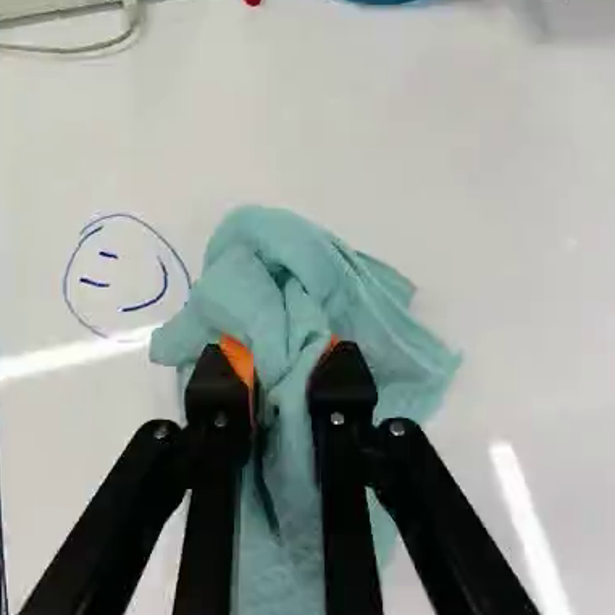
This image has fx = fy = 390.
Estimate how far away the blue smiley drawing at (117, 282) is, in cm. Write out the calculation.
Actual size ≈ 8.2 cm
Edges: (78, 322), (162, 237)
Apparent size = √((162 − 78)² + (322 − 237)²) = 120 px
Distance from the camera = focal length × actual size / apparent size = 390 × 8.2 / 120 = 26.6 cm
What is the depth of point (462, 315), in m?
0.267
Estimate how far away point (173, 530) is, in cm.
22.4
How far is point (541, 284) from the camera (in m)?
0.273
